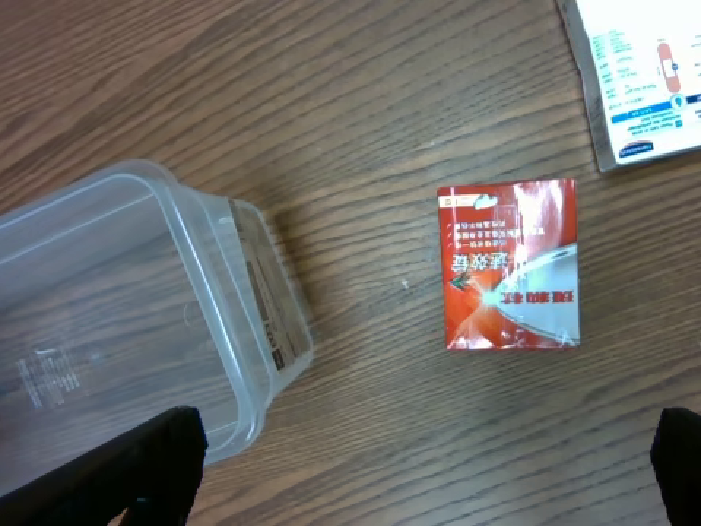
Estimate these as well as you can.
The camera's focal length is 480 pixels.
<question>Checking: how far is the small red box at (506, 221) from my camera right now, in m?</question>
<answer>0.243 meters</answer>
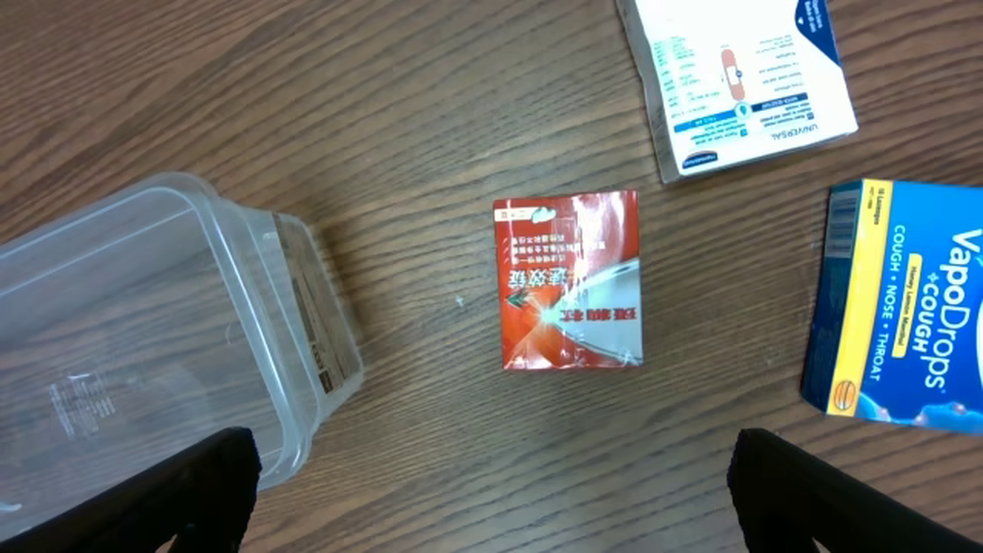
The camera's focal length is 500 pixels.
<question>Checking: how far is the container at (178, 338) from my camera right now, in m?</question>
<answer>0.310 meters</answer>
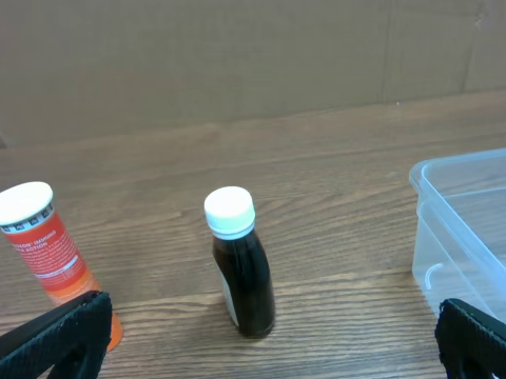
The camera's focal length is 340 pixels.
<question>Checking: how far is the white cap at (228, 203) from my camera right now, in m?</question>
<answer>0.205 meters</answer>
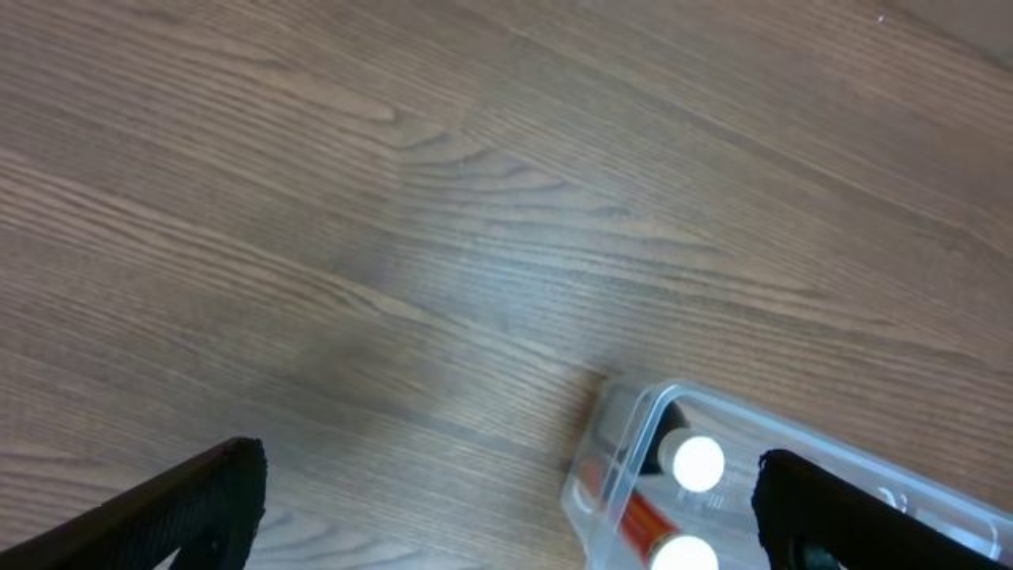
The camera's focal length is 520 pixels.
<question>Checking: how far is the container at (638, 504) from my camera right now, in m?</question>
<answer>0.295 meters</answer>
